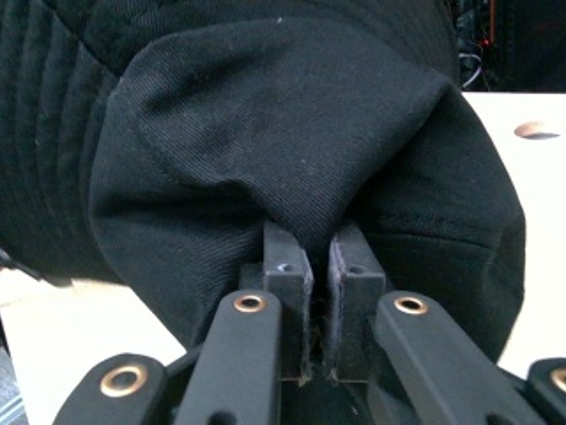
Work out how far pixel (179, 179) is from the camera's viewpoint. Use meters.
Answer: 0.088 metres
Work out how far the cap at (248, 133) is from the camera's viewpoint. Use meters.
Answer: 0.090 metres
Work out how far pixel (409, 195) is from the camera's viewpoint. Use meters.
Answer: 0.101 metres
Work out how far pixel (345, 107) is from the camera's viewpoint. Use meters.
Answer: 0.092 metres
